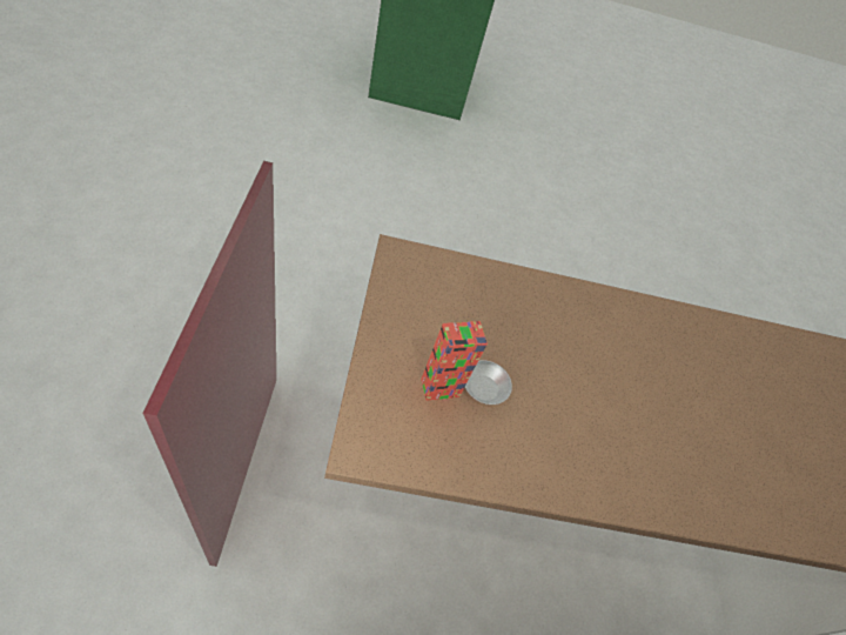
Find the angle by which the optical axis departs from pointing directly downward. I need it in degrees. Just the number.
39
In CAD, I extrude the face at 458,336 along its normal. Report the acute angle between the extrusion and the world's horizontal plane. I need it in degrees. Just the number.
90
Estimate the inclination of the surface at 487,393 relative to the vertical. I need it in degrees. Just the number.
88
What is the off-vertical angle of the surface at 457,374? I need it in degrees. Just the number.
0
